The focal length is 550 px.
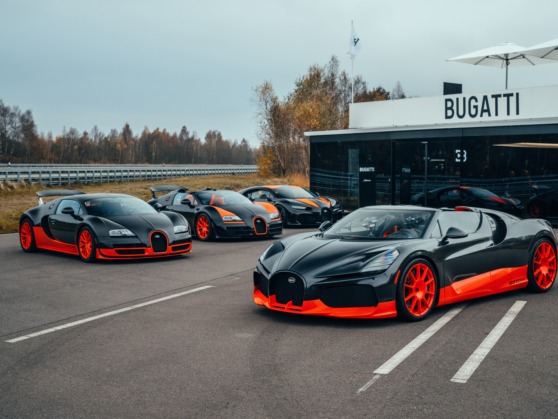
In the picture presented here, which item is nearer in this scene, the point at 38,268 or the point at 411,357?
the point at 411,357

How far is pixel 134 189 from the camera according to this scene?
3593 cm

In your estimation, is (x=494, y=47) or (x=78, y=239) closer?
(x=78, y=239)

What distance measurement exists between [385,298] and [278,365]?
150cm

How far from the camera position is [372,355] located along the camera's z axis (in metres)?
4.53

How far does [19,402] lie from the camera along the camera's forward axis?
369 centimetres

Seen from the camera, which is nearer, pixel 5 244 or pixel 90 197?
pixel 90 197

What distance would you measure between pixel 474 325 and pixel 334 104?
62.8m

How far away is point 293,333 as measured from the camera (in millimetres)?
5244

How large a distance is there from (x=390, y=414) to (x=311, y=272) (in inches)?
89.6

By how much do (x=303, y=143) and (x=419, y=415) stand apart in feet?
132

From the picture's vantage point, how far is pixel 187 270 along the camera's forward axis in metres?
9.22

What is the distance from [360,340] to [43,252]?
8738 mm

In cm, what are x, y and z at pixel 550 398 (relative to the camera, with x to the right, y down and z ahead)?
(178, 124, 355)

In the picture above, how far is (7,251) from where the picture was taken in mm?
11846

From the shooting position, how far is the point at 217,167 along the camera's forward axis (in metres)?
76.6

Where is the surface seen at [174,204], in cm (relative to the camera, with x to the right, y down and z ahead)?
(-283, -15, 1495)

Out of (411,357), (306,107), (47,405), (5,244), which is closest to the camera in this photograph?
(47,405)

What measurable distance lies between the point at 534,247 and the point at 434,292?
206 centimetres

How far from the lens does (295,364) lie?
14.3 ft

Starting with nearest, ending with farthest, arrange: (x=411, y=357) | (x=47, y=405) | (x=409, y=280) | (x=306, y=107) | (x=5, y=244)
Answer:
1. (x=47, y=405)
2. (x=411, y=357)
3. (x=409, y=280)
4. (x=5, y=244)
5. (x=306, y=107)

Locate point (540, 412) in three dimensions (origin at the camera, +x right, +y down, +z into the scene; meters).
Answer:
(1.61, 1.25, 3.34)

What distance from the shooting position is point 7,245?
1294cm
